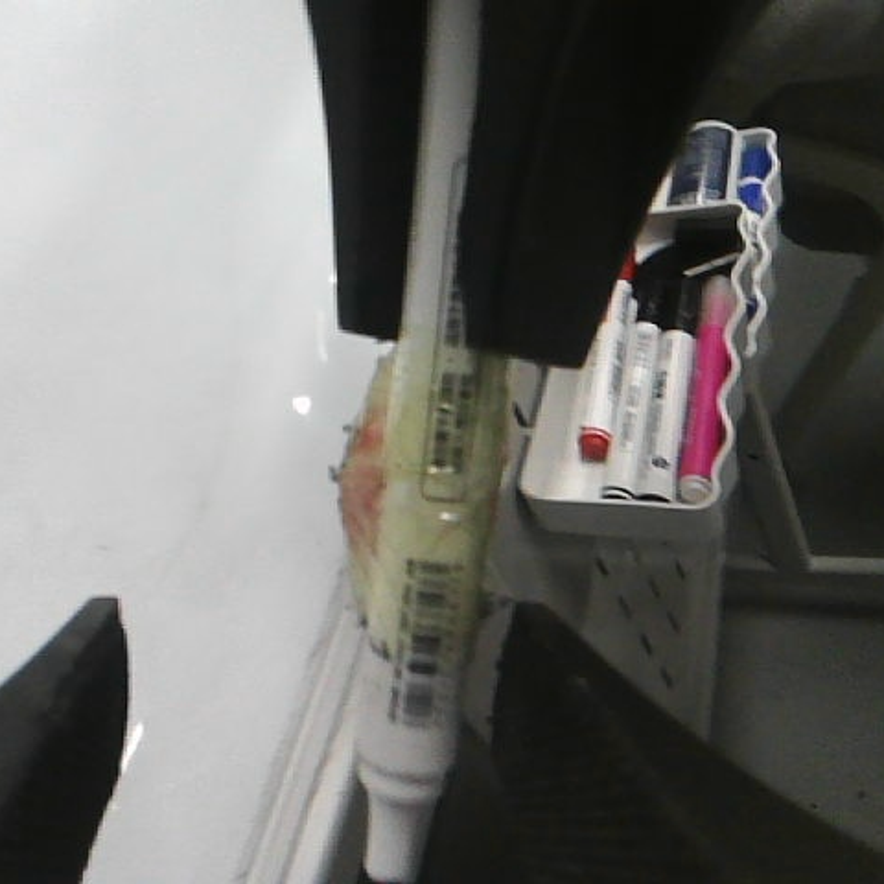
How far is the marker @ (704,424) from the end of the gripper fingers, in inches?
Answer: Approximately 13.6 inches
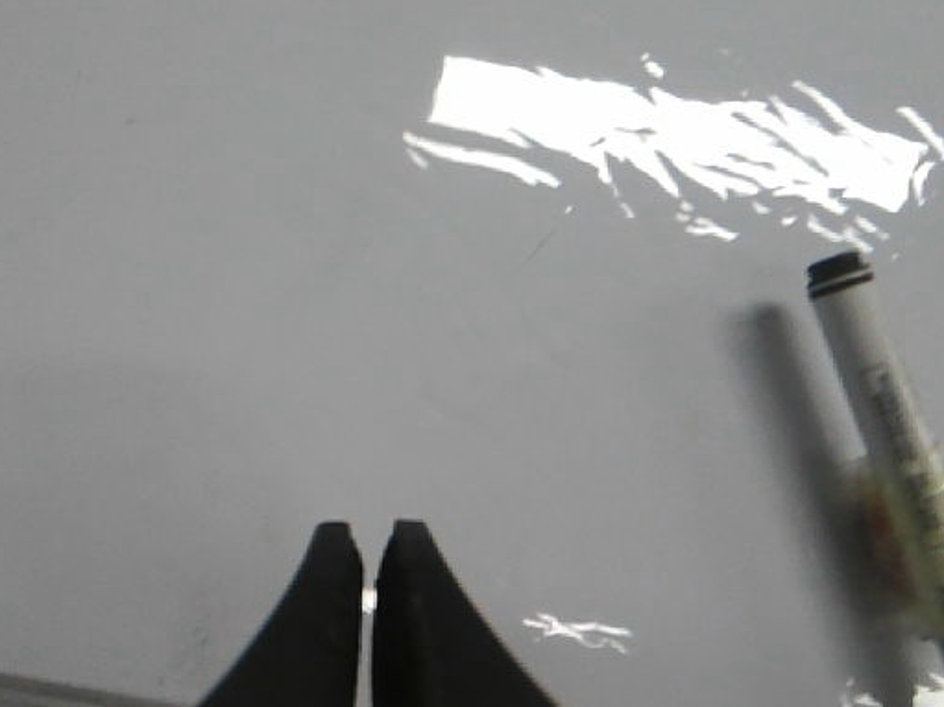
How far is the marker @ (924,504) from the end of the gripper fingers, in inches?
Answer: Approximately 6.9 inches
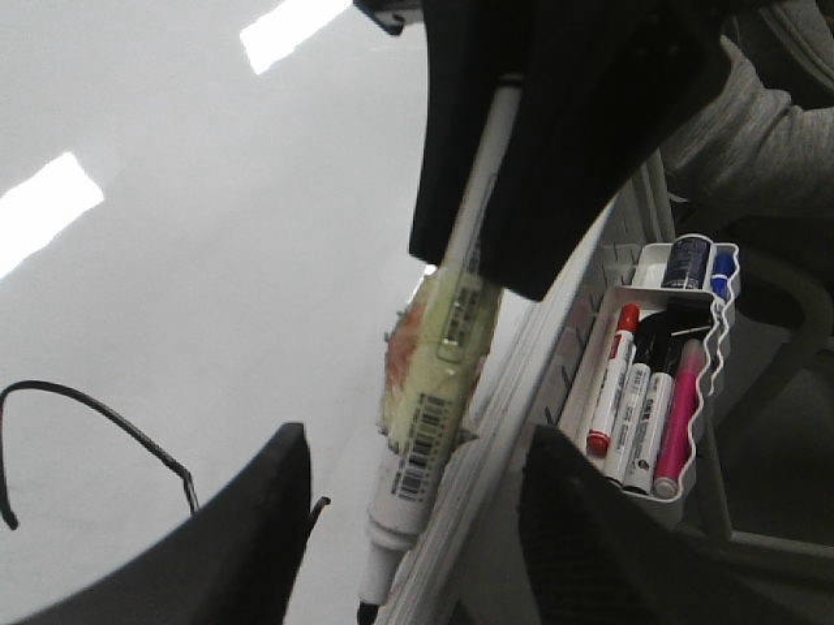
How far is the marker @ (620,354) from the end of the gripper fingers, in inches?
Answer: Approximately 16.0 inches
